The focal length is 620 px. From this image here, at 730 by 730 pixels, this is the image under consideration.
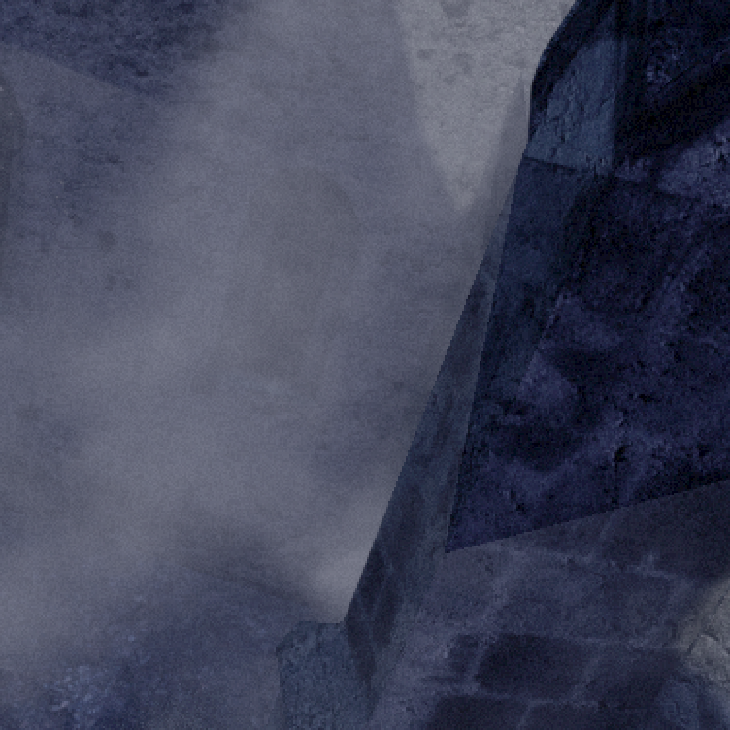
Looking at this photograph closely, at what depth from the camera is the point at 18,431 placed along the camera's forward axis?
228 inches

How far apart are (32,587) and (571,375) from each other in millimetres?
5432

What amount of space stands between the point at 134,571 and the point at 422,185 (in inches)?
178

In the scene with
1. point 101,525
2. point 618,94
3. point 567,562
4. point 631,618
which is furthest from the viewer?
point 101,525

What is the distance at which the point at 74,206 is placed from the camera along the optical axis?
4994 millimetres

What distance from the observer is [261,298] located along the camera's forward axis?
17.8 ft

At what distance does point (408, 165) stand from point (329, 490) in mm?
2990

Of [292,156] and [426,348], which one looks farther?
[426,348]

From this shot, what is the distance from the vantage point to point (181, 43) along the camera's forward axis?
14.9 ft

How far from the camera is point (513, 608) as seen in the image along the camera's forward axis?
2279mm

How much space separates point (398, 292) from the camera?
5.17 m

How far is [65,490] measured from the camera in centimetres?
601

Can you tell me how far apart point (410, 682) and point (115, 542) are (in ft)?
15.7

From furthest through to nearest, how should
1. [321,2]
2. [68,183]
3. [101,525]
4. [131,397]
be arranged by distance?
[101,525] > [131,397] > [68,183] > [321,2]

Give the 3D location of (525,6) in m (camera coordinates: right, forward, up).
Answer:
(1.09, 4.41, 2.50)

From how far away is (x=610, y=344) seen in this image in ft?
6.15

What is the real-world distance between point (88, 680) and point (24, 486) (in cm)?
216

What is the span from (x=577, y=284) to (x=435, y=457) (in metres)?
0.82

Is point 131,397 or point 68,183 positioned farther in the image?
point 131,397

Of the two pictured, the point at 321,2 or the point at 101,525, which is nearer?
the point at 321,2

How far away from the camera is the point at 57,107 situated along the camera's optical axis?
15.5 feet

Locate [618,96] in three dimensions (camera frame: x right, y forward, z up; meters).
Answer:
(0.65, 1.68, 0.70)

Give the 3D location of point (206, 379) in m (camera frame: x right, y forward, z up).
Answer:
(-1.45, 5.51, -0.13)
